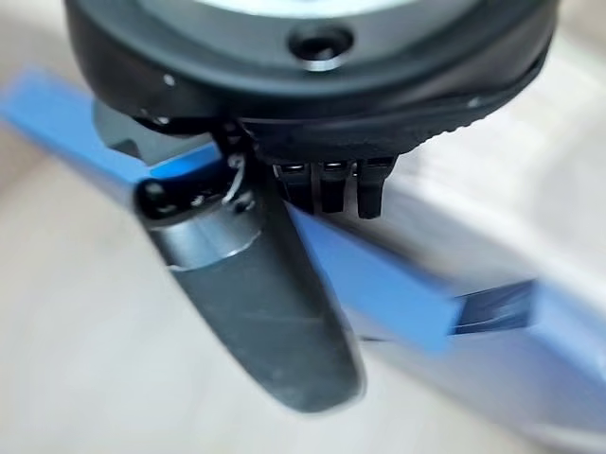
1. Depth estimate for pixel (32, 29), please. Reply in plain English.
Seen from the camera, pixel (32, 29) lies at a depth of 7.6 in.
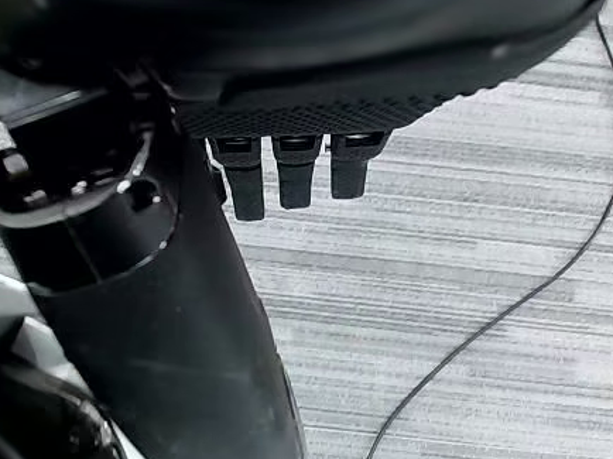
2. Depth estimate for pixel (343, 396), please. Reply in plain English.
Seen from the camera, pixel (343, 396) lies at a depth of 24.2 in.
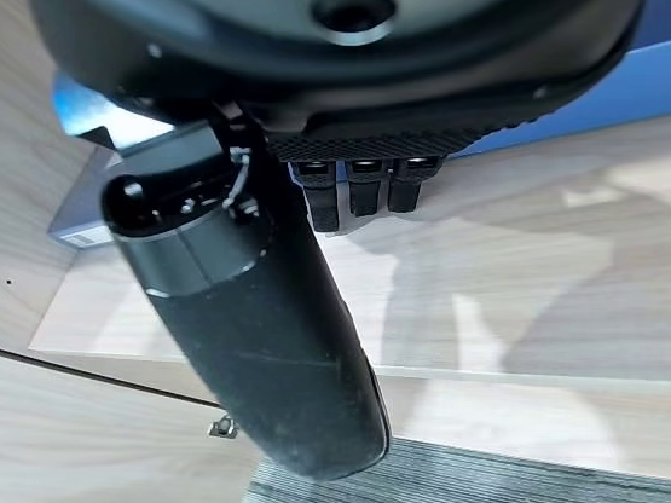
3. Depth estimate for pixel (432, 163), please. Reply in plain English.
Seen from the camera, pixel (432, 163) lies at a depth of 4.6 in.
